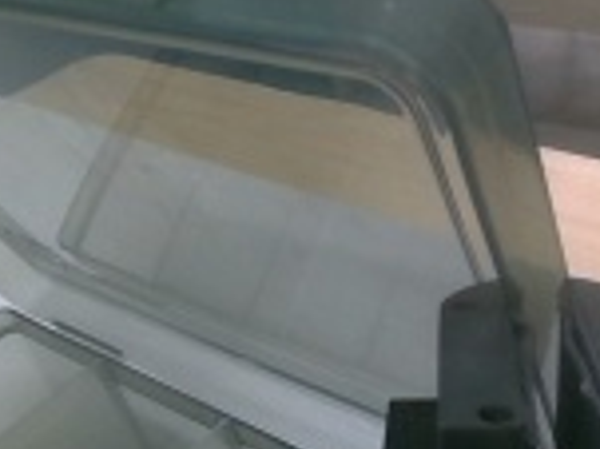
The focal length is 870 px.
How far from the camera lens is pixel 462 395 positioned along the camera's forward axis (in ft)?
0.257

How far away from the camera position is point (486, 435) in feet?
0.241

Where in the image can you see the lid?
(216, 164)

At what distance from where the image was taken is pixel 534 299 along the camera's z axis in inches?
4.01

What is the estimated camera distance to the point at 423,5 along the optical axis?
8.6cm

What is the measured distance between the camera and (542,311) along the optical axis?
0.341 feet

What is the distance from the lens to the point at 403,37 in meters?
0.084

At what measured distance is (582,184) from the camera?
0.376 meters

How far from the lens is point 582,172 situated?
38.3 cm
